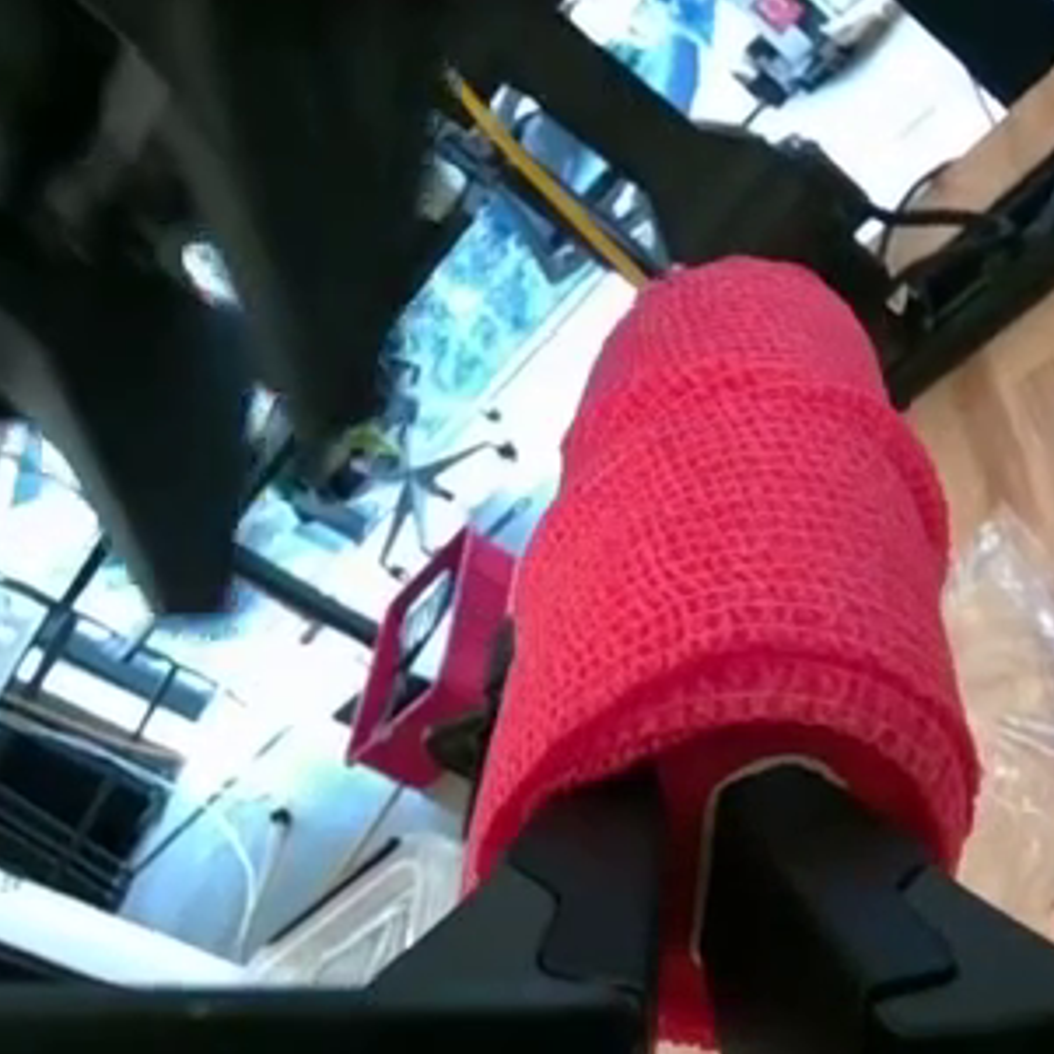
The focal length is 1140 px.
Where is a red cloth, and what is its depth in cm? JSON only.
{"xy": [730, 583], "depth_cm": 9.9}
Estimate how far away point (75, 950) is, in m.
1.530
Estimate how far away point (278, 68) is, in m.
0.144
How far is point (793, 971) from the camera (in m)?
0.071
